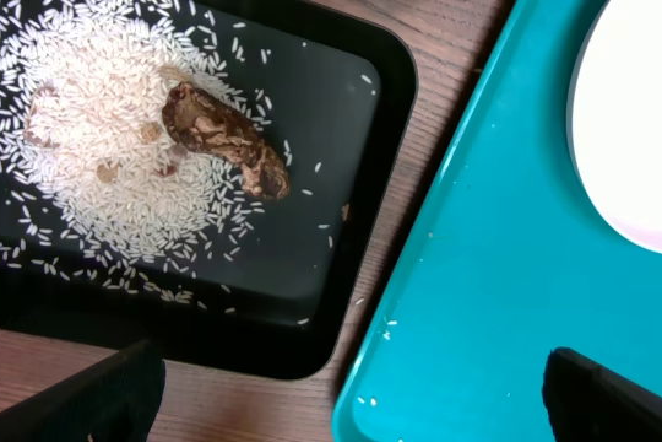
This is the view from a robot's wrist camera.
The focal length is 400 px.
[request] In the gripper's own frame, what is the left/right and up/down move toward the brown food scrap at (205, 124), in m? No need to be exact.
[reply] 0.07 m left, then 0.03 m up
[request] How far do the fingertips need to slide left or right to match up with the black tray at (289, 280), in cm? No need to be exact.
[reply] 4 cm left
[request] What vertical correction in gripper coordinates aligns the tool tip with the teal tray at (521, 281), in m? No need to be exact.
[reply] 0.08 m down
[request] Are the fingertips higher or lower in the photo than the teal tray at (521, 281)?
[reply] lower
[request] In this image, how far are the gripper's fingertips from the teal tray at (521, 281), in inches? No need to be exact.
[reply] 8 in
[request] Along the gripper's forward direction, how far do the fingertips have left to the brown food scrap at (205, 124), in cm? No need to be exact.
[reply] 12 cm
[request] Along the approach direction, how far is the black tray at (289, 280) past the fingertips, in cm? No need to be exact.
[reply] 13 cm
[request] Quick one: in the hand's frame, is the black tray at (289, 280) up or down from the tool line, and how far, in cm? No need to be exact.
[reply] 7 cm down
